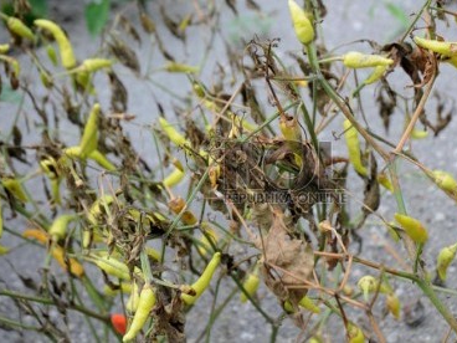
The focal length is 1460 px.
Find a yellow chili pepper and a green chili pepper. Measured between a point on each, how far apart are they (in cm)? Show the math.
Yellow chili pepper: pixel (456, 49), depth ≈ 82.5 cm
Green chili pepper: pixel (203, 280), depth ≈ 87.4 cm
Difference across the image ≈ 19.8 cm
Depth difference = 87.4 - 82.5 = 4.9 cm
Distance = √(difference across the image² + depth difference²) = √(19.8² + 4.9²) = 20.4 cm
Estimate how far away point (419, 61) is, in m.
0.893
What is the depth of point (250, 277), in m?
1.039
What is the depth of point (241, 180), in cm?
81.7
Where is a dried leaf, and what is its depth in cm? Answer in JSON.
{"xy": [286, 261], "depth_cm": 78.4}
